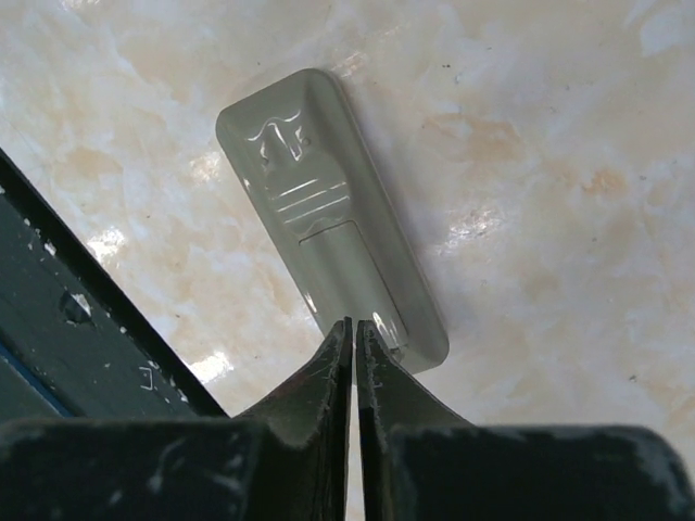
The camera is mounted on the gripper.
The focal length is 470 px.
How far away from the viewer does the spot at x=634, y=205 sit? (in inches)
The depth is 7.2 inches.
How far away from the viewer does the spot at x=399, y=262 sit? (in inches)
The depth is 7.3 inches.
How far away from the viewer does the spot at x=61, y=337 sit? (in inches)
The depth is 9.3 inches.
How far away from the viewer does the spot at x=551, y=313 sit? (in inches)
The depth is 8.1 inches.
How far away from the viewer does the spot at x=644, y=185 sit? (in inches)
The depth is 7.1 inches.
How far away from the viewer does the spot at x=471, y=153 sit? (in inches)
The depth is 7.2 inches.
